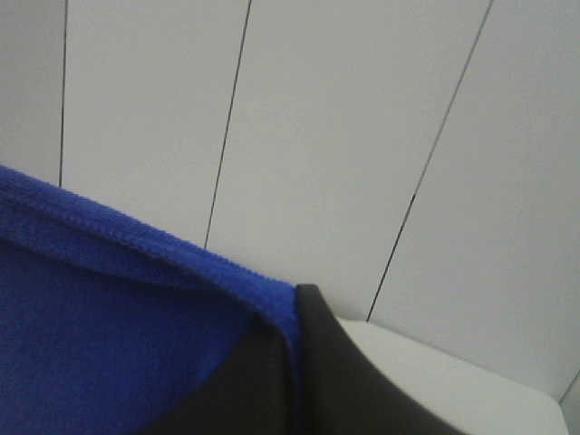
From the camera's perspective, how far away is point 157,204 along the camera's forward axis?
105.5cm

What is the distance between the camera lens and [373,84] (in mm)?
793

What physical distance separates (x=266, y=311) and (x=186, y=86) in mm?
872

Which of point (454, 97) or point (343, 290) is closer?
point (454, 97)

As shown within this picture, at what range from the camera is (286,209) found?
94.5 centimetres

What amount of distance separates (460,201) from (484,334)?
0.945ft

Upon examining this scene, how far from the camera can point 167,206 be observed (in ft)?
3.437

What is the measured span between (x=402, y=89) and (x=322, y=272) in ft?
1.367

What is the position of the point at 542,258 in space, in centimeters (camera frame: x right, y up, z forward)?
(44.8, -10.1, 81.4)

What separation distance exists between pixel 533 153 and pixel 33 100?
3.352 feet

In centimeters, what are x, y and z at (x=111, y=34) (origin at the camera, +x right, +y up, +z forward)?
(-35.4, 33.2, 91.0)

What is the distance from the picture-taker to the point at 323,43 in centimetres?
79.2

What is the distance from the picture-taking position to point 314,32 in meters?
0.790

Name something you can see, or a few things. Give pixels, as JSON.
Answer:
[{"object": "towel", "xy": [91, 343]}]

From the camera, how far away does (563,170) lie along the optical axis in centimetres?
75.1

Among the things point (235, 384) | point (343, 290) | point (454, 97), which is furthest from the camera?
point (343, 290)

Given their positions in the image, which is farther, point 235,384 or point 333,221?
point 333,221

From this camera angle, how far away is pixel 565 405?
2.924 ft
